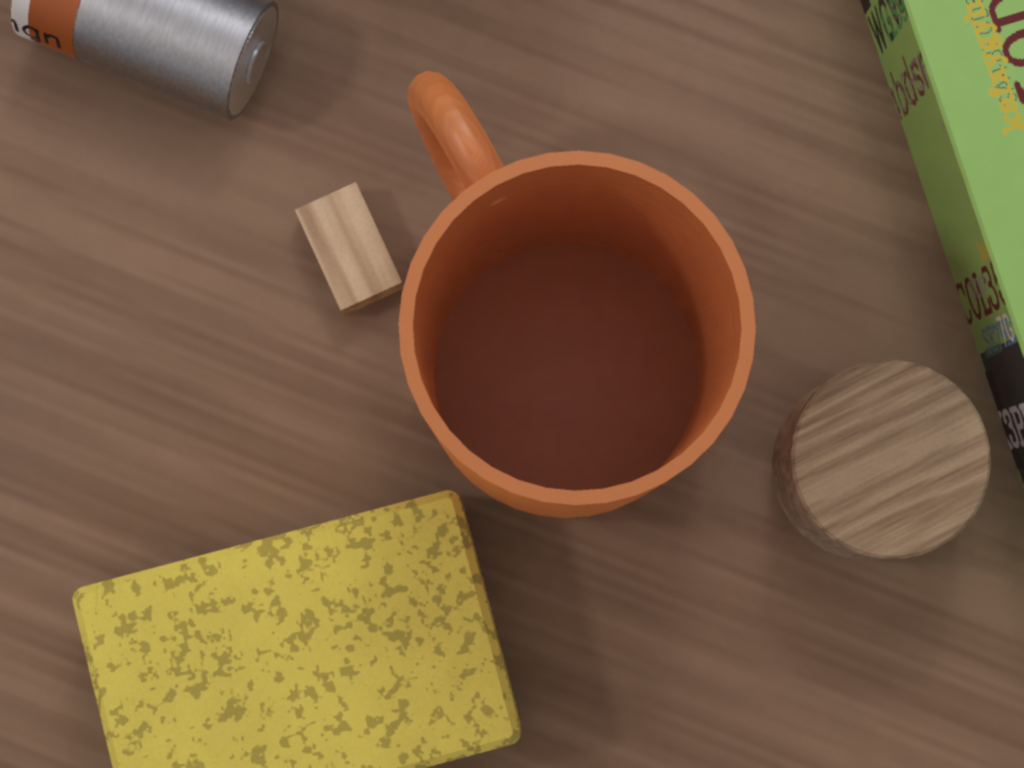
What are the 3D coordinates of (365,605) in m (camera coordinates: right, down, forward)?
(-0.036, 0.054, 0.475)

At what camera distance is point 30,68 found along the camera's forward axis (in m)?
0.522

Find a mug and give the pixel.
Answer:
(568, 319)

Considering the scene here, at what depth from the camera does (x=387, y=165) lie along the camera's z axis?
0.519m

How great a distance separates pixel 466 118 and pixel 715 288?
69 millimetres

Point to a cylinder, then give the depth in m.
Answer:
(882,461), 0.473 m

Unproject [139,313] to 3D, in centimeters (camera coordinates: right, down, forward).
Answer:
(-9.9, -1.9, 51.6)

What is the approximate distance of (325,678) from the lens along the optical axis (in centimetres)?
47.4

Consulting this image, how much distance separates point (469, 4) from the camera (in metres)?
0.523

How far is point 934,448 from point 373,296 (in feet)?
0.487

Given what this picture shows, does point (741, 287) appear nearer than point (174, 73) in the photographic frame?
Yes

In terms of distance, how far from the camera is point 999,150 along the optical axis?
1.566 feet

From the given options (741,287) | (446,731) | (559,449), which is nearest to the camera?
(741,287)

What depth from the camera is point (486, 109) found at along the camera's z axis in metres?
0.521

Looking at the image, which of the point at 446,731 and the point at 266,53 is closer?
the point at 446,731

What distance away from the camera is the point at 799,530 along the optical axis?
1.663 feet

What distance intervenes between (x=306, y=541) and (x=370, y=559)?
16 mm

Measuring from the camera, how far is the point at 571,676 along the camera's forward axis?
0.506 metres
